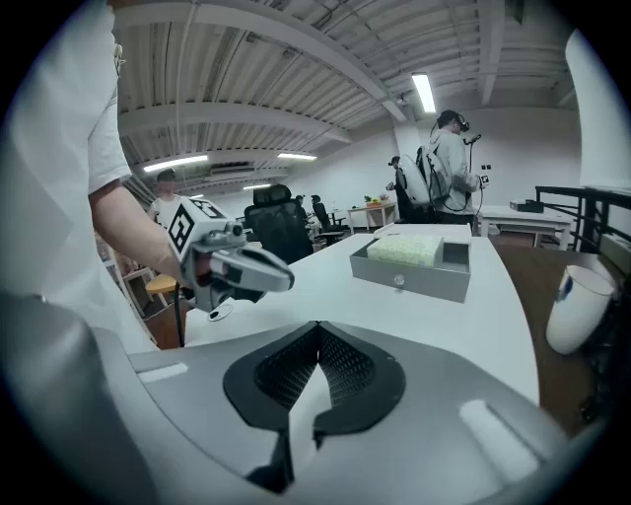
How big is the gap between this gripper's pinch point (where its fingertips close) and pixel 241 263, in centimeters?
10.6

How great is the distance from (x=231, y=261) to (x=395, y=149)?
14.377ft

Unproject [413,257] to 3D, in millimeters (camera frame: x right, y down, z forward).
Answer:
(172, 13, 239)

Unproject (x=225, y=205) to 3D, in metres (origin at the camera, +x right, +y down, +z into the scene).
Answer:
(-3.078, -1.509, 4.427)

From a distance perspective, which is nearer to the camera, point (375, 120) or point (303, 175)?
point (375, 120)

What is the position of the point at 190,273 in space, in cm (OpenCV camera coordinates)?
(-16.6, 3.0, 16.0)

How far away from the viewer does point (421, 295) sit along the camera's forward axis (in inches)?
9.24

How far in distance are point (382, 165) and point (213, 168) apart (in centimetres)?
463.2

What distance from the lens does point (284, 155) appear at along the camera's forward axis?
376.2 cm

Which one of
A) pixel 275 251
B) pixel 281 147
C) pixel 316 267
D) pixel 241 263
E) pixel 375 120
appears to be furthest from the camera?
pixel 281 147

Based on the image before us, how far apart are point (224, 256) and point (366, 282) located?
28.6 centimetres

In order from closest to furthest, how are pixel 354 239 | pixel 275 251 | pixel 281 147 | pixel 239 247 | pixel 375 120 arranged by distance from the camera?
pixel 239 247, pixel 354 239, pixel 275 251, pixel 375 120, pixel 281 147

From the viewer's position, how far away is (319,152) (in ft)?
14.149

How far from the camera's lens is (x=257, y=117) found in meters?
2.024

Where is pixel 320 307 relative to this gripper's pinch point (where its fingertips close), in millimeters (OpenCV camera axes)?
(14, 58, 174)

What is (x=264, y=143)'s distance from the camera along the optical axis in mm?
3286

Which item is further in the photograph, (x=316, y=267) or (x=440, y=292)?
(x=316, y=267)

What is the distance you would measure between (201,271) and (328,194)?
477.3cm

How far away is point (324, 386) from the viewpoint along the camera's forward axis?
0.136m

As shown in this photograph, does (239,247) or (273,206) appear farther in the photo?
(273,206)

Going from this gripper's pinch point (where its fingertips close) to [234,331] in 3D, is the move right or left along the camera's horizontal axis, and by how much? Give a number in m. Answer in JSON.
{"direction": "left", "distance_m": 0.150}

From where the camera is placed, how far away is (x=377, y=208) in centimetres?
316.8

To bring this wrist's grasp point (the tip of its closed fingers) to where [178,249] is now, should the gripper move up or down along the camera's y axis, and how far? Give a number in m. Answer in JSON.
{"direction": "up", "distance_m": 0.055}

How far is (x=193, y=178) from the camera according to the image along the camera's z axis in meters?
3.331

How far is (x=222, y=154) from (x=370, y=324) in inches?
175.18

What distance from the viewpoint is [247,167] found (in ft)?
13.177

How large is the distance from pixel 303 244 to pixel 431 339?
3.821 feet
